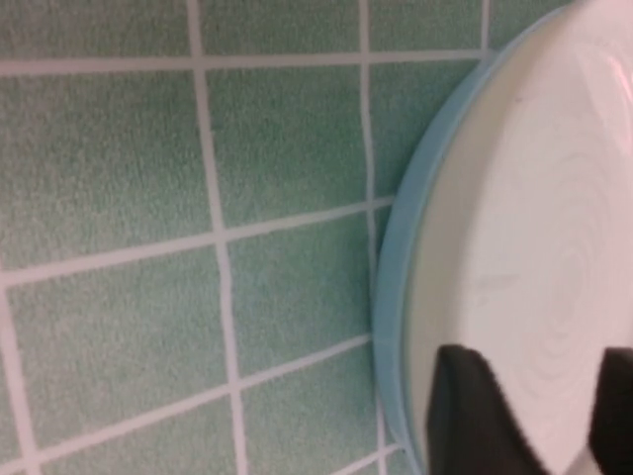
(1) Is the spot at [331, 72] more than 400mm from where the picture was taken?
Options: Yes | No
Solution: No
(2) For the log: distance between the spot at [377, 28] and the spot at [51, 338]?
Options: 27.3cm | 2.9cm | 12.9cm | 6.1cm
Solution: 12.9cm
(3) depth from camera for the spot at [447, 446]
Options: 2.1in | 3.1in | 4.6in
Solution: 3.1in
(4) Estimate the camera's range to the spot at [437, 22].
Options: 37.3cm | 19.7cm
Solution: 19.7cm
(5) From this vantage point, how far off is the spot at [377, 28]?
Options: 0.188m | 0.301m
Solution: 0.188m
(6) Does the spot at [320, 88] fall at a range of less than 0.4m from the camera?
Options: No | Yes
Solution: Yes
